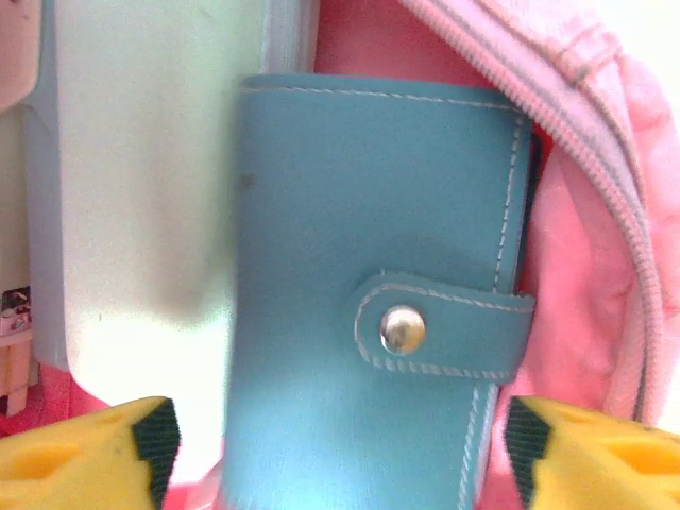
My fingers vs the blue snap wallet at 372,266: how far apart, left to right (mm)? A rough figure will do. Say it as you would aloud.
Seven millimetres right.
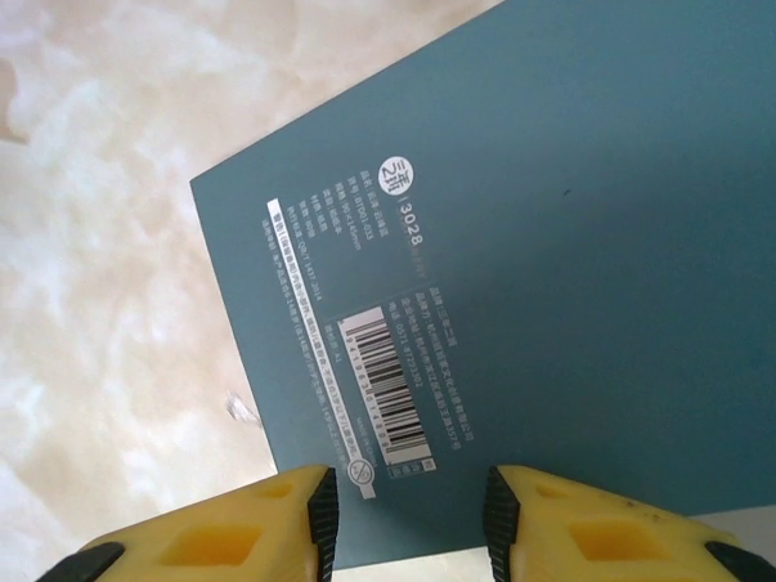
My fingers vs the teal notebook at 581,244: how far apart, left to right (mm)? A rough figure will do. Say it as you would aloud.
Twenty-nine millimetres right.
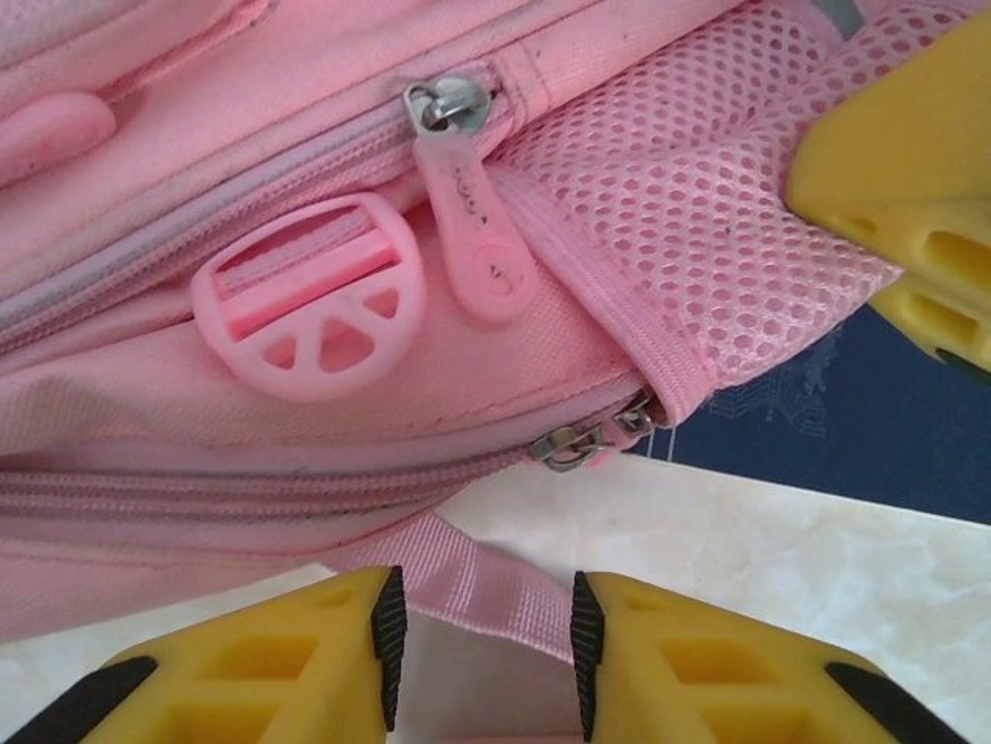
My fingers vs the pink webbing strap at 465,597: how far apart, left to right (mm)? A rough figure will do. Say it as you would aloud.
Six millimetres left.
